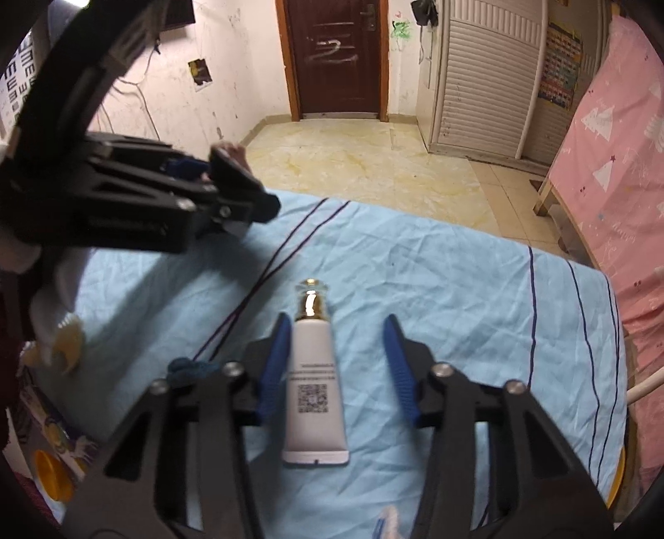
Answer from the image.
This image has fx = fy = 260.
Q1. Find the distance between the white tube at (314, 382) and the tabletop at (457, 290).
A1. about 9.1 cm

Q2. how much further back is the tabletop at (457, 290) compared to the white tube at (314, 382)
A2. about 3.1 cm

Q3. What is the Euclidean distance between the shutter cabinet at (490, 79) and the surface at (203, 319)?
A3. about 191.0 cm

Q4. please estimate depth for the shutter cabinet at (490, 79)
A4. about 111.7 cm

